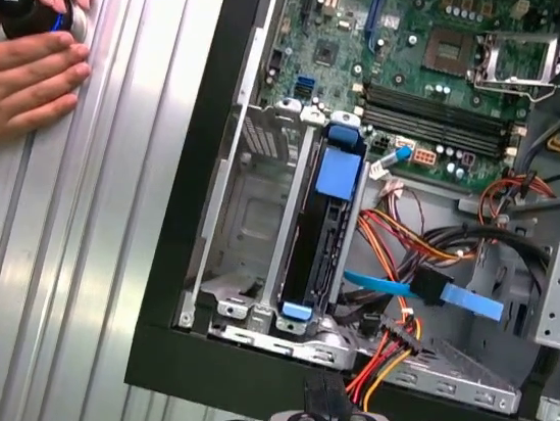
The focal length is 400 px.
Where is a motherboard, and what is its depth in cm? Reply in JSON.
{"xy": [390, 55], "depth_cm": 37.6}
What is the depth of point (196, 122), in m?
0.219
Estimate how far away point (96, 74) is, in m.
0.396
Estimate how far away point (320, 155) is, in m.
0.237
